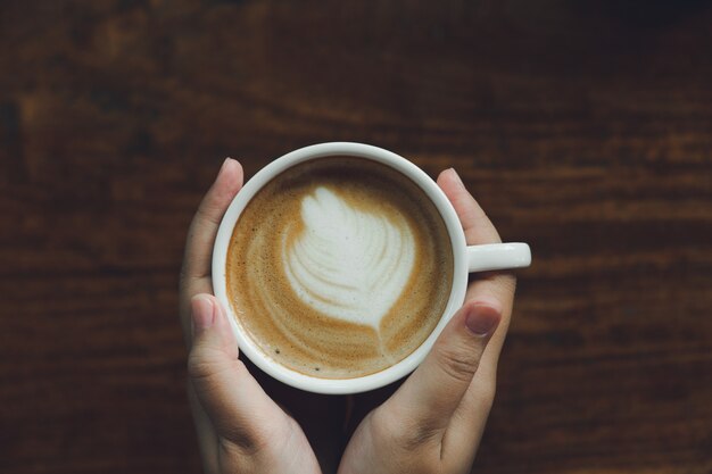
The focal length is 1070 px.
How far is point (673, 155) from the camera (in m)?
0.503
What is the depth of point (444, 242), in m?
0.416
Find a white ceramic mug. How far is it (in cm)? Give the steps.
Position in the image: (458, 267)
Opposite edges: (213, 283), (527, 244)
Span in the image = √((527 - 213)² + (283 - 244)²) = 316 px
True span ≈ 12.0 cm
Distance from the camera = focal length × true span / span in the image = 1070 × 12.0 / 316 = 40.6 cm
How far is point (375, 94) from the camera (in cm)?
48.8
